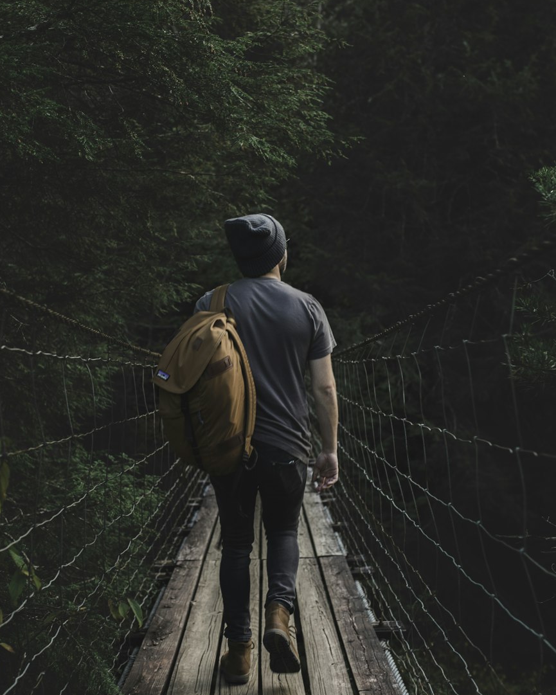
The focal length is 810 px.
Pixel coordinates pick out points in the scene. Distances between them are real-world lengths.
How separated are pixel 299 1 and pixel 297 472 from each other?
10103mm

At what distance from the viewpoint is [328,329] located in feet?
7.31

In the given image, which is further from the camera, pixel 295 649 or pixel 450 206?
pixel 450 206

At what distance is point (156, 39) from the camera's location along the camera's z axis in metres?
4.44

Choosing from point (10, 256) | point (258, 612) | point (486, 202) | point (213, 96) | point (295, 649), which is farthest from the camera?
point (486, 202)

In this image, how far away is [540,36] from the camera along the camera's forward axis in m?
10.6

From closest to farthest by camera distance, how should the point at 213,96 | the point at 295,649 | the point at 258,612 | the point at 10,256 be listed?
the point at 295,649 → the point at 258,612 → the point at 213,96 → the point at 10,256

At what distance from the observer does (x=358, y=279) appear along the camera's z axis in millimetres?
10523

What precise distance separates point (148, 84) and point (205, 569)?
10.3 ft

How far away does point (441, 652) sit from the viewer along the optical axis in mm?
10946

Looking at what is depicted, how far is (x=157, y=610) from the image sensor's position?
2.95m

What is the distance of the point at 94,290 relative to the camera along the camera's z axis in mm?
5770

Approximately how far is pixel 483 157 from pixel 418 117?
1.02 metres

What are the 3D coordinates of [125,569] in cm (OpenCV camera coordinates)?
(-96, 140, 510)

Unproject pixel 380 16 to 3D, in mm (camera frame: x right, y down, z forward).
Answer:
(1372, -4445, 10848)

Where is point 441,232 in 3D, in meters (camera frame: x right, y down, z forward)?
(2.20, -1.55, 10.92)

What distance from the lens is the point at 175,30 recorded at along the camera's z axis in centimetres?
472

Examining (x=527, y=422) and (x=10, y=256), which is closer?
(x=10, y=256)

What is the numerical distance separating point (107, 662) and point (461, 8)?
392 inches

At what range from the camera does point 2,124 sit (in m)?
4.06

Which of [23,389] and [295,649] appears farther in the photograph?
[23,389]

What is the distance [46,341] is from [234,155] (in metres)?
2.00

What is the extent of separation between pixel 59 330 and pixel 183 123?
1623 mm
